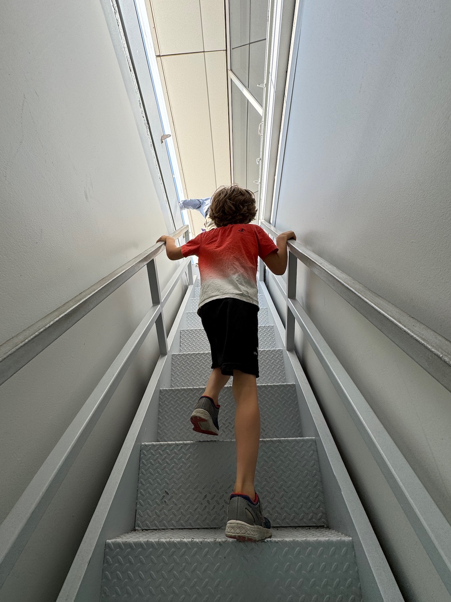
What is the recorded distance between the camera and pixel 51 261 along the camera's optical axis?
1.07 meters

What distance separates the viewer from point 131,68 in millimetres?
2432

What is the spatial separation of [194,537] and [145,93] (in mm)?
3050

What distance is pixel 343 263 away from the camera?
4.37 ft

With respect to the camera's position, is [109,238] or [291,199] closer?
[109,238]

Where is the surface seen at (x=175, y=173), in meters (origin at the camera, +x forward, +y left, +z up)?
(4.32, 0.65, 1.62)

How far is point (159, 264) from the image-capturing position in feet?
9.20

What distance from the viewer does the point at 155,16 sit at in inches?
137

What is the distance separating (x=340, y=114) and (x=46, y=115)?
1.08 meters

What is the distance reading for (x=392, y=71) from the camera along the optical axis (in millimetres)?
914

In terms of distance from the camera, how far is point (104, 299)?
4.08 ft

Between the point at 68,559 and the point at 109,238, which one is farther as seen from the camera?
the point at 109,238

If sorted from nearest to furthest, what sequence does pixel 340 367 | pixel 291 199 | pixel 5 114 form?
1. pixel 5 114
2. pixel 340 367
3. pixel 291 199

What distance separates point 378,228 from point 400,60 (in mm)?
422

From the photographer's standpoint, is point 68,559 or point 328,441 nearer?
point 68,559

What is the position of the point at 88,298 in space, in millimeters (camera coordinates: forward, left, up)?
(1048, 429, 8)

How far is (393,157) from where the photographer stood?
924 millimetres

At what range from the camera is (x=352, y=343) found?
1.25 m

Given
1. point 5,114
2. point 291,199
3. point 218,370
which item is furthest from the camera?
point 291,199

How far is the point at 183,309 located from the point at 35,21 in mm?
2305

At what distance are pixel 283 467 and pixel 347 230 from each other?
38.2 inches

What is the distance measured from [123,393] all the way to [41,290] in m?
0.72

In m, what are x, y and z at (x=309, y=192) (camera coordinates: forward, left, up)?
(1.91, -0.47, 0.61)
